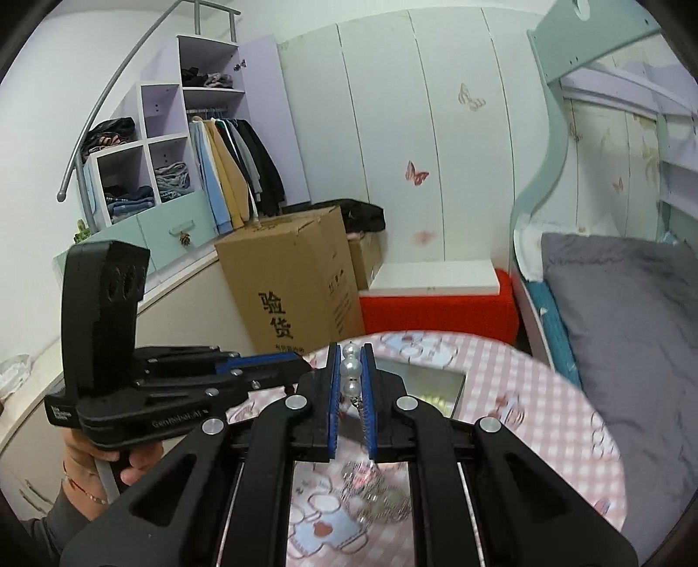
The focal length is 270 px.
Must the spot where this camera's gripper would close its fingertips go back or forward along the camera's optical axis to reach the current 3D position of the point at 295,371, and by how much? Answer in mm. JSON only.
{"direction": "forward", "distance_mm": 36}

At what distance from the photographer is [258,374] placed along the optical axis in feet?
0.492

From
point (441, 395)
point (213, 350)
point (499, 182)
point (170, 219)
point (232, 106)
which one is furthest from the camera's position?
point (232, 106)

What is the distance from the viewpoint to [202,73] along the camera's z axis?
3.450 feet

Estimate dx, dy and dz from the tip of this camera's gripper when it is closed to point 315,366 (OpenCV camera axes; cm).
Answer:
(-5.4, 9.8, 29.8)

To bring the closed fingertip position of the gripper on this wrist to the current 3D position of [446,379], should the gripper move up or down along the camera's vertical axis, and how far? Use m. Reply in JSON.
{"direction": "down", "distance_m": 0.074}

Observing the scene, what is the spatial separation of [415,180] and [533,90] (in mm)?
837

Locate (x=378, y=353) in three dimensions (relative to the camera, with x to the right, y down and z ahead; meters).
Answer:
(0.049, 0.112, 0.425)

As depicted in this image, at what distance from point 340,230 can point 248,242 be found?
372mm

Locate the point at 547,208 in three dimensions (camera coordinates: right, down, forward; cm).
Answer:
(102.7, -39.1, 106.7)

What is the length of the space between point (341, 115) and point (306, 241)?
85.4 cm

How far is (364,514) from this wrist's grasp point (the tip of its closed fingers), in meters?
0.207

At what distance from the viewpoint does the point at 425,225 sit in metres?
1.378

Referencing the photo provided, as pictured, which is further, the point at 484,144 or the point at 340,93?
the point at 340,93

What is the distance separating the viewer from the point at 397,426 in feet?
0.236

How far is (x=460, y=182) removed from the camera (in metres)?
1.205

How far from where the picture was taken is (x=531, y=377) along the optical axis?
0.299 m

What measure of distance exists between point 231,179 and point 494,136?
1.262 m

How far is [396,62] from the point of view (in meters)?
0.996

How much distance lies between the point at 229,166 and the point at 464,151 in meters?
1.124

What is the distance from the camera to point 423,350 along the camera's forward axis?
40.3cm

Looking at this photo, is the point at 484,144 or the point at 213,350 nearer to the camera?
the point at 213,350

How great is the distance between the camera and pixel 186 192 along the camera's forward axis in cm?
101.0

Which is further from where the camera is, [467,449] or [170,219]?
[170,219]

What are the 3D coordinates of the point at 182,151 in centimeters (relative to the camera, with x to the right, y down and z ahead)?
(-76.4, -61.6, 96.1)

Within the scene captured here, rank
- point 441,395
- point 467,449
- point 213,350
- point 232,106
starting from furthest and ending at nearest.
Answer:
1. point 232,106
2. point 441,395
3. point 213,350
4. point 467,449

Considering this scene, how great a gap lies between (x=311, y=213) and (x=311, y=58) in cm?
97.3
